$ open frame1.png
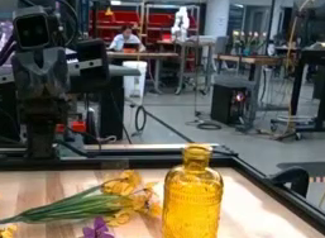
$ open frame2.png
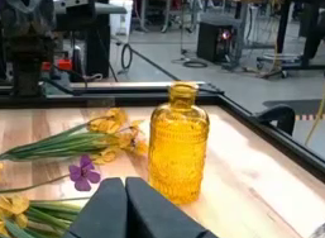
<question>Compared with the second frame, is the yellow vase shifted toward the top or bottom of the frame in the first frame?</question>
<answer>bottom</answer>
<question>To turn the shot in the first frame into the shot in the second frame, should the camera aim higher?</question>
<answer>no</answer>
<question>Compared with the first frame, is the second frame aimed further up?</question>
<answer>no</answer>
